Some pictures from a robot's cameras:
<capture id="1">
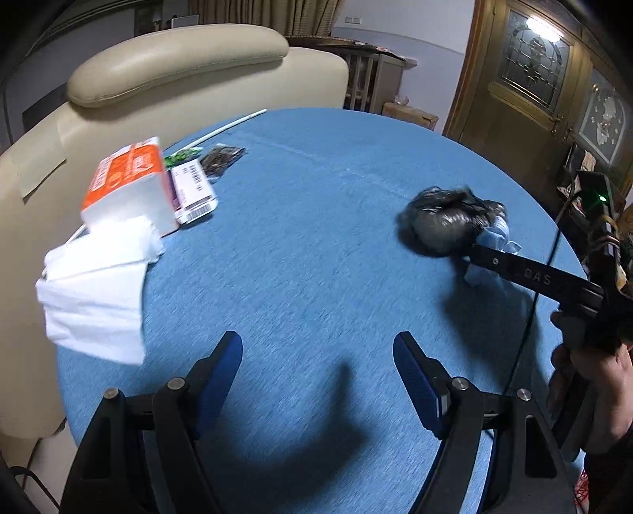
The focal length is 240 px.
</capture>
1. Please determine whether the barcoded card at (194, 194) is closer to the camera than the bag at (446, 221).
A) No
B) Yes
A)
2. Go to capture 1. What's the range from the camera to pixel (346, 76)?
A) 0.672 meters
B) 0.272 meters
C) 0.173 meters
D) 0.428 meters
A)
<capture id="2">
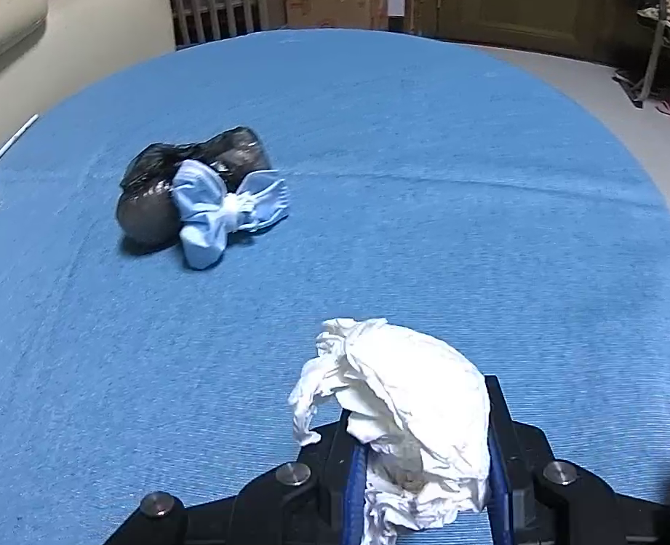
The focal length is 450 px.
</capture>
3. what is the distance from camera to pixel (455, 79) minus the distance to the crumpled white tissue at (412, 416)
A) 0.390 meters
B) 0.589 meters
A)
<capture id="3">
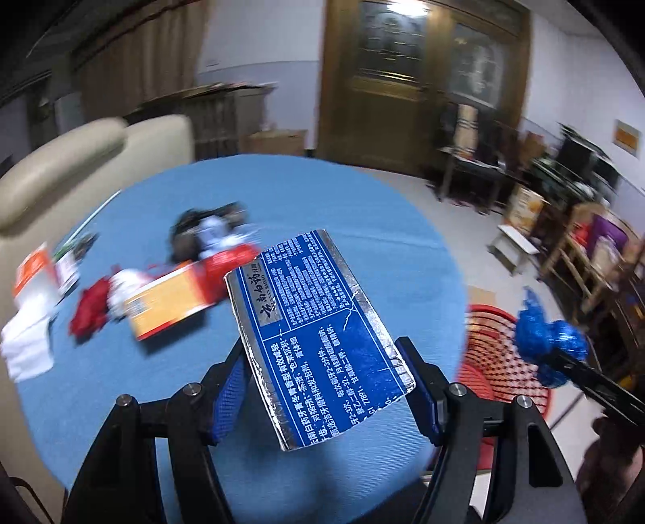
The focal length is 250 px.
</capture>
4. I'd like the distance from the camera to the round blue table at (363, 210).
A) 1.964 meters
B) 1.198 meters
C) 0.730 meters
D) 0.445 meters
D)
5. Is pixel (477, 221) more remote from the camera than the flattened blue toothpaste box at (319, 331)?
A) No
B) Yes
B)
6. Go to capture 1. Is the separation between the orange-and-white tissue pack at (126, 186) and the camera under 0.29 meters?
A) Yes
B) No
A)
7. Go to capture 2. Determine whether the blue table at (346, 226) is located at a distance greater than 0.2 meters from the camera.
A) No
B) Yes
B)
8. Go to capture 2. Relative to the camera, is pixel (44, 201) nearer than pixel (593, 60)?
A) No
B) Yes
B)
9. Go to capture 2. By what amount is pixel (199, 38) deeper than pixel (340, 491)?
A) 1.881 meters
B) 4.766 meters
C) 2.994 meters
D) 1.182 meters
A)
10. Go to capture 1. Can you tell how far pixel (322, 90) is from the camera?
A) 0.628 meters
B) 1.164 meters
A)
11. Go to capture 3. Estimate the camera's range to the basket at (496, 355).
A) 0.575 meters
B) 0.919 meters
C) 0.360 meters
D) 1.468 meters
C)
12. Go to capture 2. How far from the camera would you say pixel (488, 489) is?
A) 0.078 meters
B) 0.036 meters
A)
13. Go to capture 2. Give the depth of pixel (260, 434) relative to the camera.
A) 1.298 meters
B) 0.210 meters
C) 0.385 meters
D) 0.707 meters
B)
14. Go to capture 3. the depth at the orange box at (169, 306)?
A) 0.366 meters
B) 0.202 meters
B)
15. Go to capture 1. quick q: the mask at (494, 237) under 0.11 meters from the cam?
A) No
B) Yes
A)
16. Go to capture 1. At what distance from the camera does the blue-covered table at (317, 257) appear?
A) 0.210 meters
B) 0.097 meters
A)
